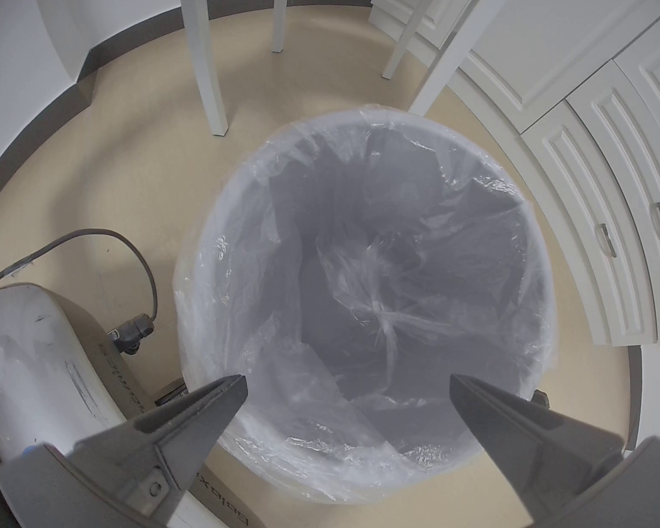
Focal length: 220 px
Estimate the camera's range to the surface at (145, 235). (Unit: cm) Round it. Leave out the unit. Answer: 32
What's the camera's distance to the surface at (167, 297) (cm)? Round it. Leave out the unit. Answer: 30
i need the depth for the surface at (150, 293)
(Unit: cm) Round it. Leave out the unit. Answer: 30
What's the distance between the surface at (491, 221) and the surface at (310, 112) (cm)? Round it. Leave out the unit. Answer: 44
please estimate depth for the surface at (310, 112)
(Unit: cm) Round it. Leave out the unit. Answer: 43
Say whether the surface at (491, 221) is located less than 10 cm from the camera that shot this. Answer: nope
